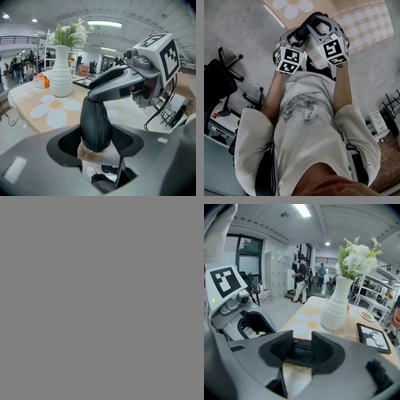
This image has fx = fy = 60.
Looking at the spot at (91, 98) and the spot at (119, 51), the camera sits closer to the spot at (91, 98).
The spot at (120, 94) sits 86 millimeters from the camera.
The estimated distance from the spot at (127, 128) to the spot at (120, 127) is 12 millimeters.
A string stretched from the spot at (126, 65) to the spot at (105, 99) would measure 101 millimeters.
